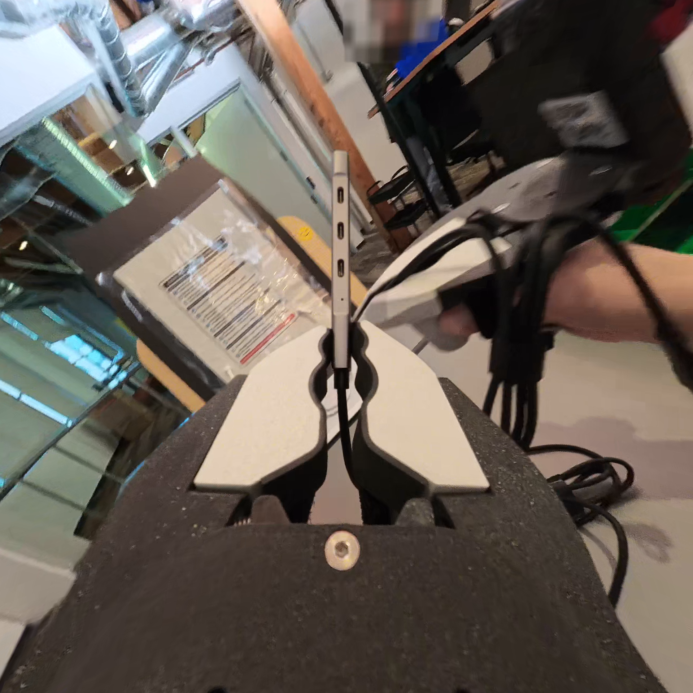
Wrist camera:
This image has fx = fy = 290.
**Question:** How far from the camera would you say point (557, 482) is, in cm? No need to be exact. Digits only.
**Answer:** 27

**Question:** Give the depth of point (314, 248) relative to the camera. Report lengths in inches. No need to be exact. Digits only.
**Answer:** 20

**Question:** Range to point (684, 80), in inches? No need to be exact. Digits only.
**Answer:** 5

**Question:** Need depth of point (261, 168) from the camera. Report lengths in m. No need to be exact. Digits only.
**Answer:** 3.94

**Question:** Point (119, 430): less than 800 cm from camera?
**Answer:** Yep.

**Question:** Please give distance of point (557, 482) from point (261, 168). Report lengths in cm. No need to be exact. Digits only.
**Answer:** 466

